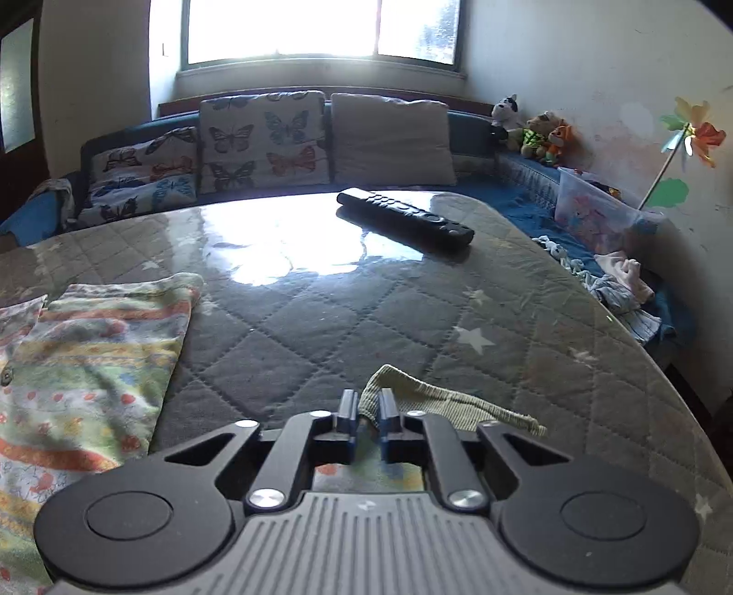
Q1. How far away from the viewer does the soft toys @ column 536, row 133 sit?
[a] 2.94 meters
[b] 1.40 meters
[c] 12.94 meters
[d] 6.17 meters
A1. [b]

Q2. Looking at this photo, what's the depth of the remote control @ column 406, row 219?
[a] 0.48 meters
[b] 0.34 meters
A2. [b]

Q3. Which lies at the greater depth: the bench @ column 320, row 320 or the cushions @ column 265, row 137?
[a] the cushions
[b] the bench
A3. [a]

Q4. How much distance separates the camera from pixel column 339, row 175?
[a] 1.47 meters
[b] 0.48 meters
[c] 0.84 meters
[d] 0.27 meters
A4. [a]

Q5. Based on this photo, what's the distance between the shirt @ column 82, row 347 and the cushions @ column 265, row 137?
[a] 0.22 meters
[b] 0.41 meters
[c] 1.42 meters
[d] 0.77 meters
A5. [c]

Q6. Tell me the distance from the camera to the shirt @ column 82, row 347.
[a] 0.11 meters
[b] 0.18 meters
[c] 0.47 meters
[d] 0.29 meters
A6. [b]

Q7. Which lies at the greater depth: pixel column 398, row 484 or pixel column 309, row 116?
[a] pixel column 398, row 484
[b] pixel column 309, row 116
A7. [b]

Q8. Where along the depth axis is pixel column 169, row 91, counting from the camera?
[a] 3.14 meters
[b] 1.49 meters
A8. [b]

